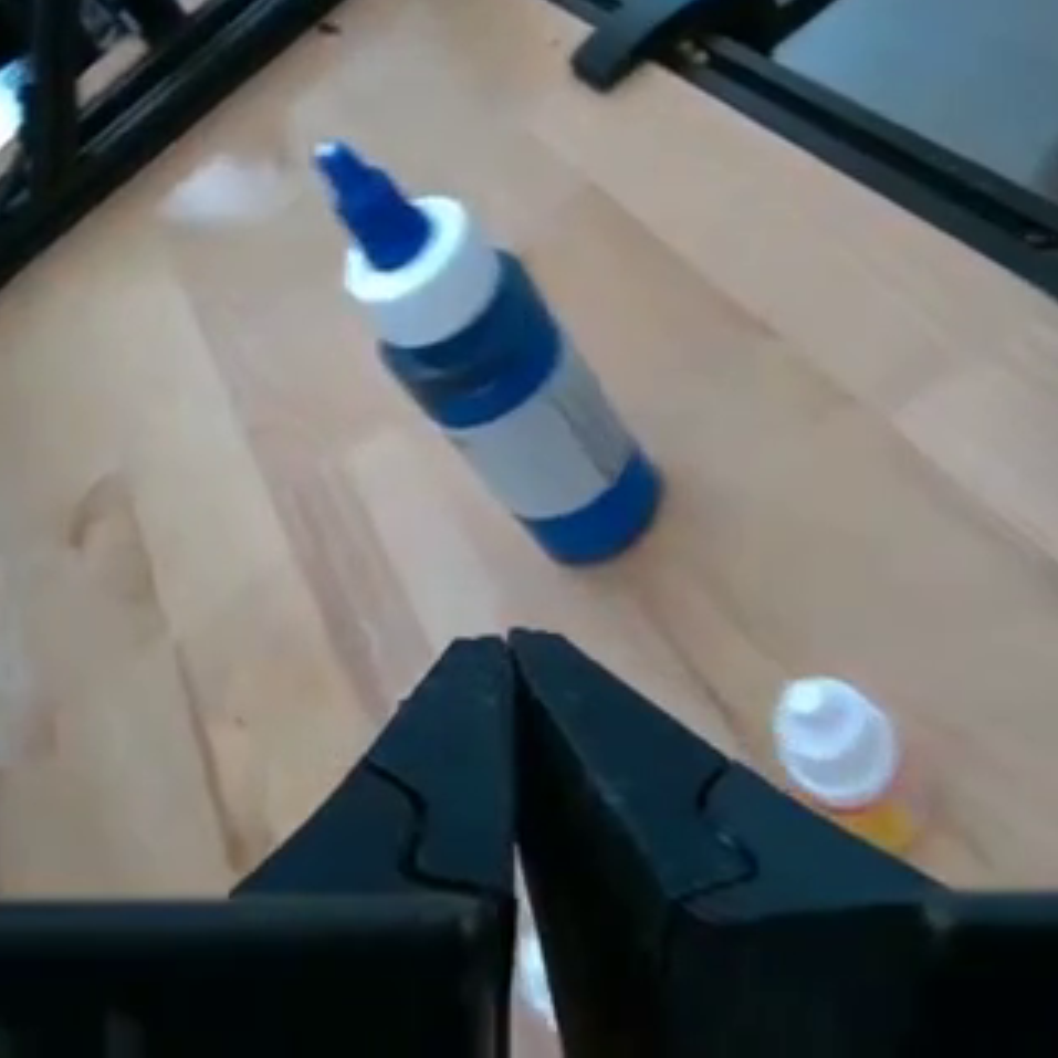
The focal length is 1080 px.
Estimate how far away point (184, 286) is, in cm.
45.0
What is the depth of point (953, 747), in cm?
19.4
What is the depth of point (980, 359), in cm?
23.5
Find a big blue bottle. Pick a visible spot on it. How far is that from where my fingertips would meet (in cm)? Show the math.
Where the fingertips would meet: pixel (496, 661), depth ≈ 11.0 cm
Big blue bottle: pixel (495, 409), depth ≈ 21.5 cm
Ahead = object depth - fingertip depth = 21.5 - 11.0 = 10.5 cm
Right of the fingertips ≈ 1.0 cm
Down from the fingertips ≈ -3.2 cm
Distance = √(ahead² + right² + down²) = √(10.5² + 1.0² + (-3.2)²) = 11.0 cm
